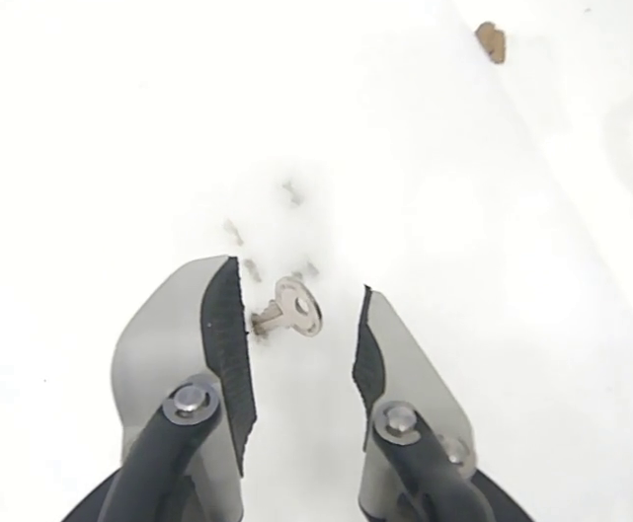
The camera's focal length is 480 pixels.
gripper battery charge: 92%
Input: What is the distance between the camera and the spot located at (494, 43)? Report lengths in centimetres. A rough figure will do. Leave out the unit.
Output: 16
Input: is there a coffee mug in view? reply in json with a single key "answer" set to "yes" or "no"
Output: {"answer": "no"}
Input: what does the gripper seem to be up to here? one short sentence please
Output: it seems to be lining up to grab a small key.
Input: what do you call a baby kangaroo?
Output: a joey
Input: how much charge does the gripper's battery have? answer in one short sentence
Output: the gripper's battery is at 92%.
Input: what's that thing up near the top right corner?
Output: a small brown lump
